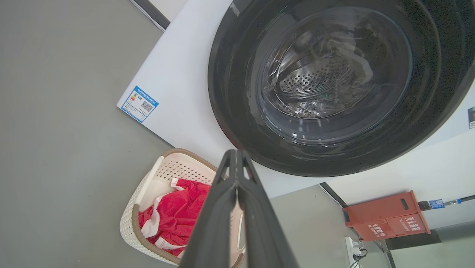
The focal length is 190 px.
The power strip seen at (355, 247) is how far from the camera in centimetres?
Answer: ~111.2 cm
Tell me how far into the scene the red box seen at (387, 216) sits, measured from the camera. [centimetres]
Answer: ~117.3 cm
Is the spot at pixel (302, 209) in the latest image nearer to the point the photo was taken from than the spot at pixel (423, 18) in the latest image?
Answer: no
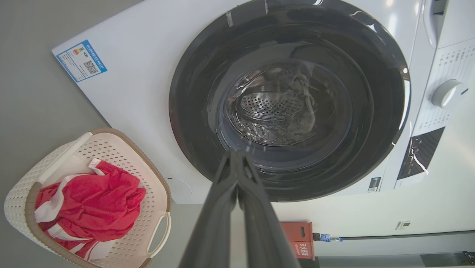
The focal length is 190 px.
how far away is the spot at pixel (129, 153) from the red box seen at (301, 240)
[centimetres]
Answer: ~137.5 cm
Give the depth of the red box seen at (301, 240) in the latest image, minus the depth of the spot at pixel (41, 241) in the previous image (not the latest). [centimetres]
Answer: 103.5 cm
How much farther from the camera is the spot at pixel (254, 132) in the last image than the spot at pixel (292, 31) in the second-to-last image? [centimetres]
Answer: 17.0 cm
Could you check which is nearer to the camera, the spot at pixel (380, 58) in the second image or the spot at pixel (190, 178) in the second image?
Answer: the spot at pixel (380, 58) in the second image
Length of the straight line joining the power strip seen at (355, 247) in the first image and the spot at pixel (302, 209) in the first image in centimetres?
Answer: ~44.1 cm
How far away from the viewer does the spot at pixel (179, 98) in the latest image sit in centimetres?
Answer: ~37.9 cm
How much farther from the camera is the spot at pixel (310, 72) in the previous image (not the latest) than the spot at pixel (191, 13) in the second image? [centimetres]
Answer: 11.1 cm
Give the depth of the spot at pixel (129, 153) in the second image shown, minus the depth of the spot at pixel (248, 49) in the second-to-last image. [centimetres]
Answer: 10.1 cm
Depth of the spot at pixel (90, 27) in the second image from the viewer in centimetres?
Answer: ~34.9 cm
